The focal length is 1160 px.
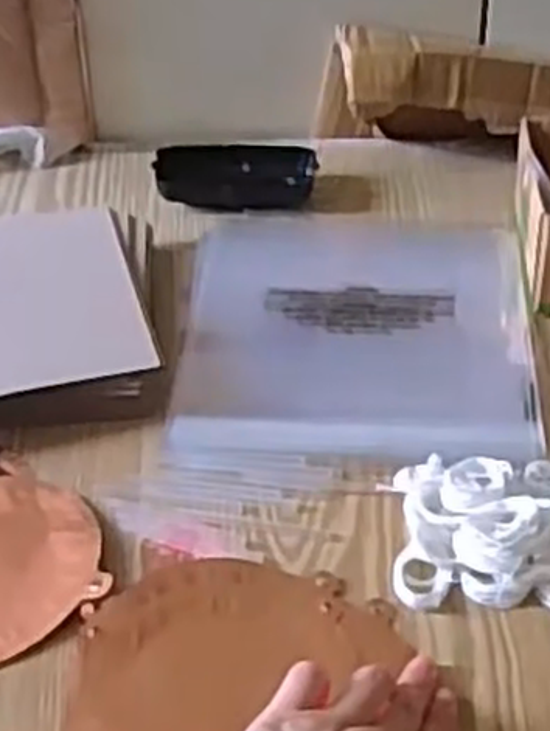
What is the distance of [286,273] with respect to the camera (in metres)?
0.748

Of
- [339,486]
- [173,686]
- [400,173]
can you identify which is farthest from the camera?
[400,173]

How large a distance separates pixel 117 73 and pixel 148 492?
0.437 meters

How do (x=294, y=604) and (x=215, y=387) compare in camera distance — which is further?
(x=215, y=387)

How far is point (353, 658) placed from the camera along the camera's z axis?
1.716ft

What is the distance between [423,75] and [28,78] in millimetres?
286

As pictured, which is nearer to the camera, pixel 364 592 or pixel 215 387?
pixel 364 592

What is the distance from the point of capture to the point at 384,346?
2.257 feet

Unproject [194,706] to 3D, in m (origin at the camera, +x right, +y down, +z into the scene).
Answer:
(-0.034, 0.149, 0.513)

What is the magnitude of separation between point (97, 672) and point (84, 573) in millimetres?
52

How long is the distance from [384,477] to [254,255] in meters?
0.216

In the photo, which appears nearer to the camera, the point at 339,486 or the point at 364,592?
the point at 364,592

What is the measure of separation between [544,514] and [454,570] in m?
0.051

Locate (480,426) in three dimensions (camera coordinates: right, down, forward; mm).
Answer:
(114, 33, 634)

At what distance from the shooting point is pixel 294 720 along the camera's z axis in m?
0.445

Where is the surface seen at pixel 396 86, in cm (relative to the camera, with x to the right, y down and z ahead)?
(8.7, -19.9, 81.7)

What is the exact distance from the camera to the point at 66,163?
2.866ft

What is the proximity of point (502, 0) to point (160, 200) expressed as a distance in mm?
291

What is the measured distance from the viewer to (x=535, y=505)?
554 millimetres

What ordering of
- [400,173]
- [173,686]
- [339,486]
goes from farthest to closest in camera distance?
[400,173], [339,486], [173,686]

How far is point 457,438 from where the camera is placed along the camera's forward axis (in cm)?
62.5

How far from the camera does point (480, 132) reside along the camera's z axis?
838 mm

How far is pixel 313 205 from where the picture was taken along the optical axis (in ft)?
2.691
